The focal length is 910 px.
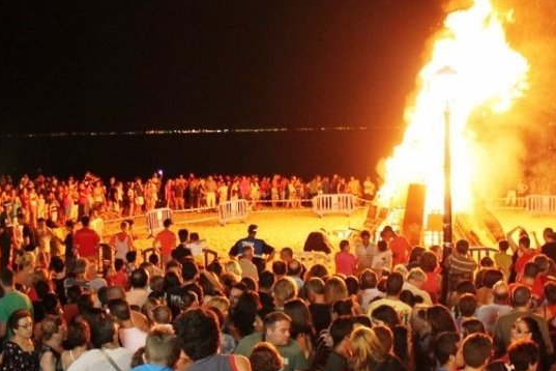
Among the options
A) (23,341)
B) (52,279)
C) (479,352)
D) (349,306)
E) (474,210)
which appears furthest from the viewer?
(474,210)

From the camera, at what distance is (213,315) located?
5275 millimetres

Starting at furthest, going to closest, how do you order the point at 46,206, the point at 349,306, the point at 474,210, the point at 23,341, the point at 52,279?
the point at 46,206, the point at 474,210, the point at 52,279, the point at 349,306, the point at 23,341

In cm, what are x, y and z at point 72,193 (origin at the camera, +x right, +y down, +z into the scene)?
(-647, 25, 2851)

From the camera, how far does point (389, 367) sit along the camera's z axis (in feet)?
21.0

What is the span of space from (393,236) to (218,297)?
28.6 ft

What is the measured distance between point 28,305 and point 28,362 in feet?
7.00

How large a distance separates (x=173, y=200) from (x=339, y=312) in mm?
24000

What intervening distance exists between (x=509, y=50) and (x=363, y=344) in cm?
1834

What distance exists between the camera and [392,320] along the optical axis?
795 centimetres

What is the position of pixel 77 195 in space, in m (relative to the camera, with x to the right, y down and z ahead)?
(-6.34, 0.31, 28.54)

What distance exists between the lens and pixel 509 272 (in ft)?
46.1

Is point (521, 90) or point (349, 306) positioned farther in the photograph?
point (521, 90)

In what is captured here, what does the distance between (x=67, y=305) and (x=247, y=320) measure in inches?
107

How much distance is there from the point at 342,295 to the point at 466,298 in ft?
4.03

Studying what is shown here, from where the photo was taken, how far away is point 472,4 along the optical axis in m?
23.4

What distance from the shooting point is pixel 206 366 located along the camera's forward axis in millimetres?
5083

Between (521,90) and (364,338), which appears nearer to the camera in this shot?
(364,338)

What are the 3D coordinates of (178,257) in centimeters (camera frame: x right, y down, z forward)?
(-151, 109, 1385)

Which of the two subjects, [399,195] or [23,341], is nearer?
[23,341]

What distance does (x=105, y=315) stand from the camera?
284 inches

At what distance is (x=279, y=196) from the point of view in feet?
108

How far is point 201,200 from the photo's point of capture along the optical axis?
3294cm
